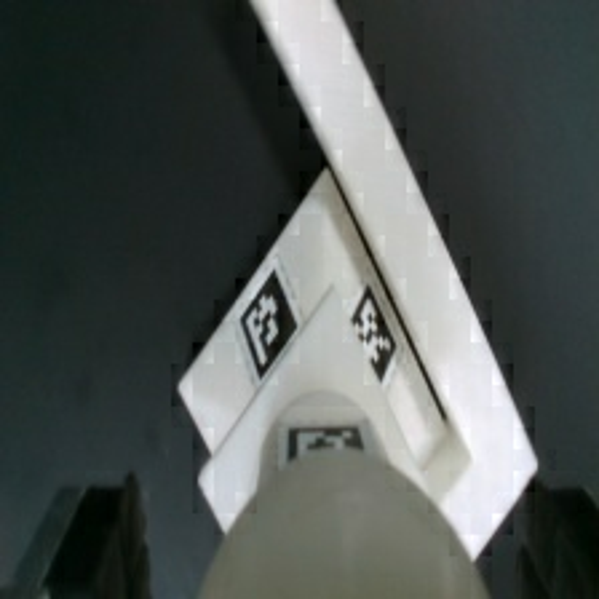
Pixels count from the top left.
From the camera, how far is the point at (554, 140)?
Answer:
Roughly 0.187 meters.
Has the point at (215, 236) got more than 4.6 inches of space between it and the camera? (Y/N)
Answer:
Y
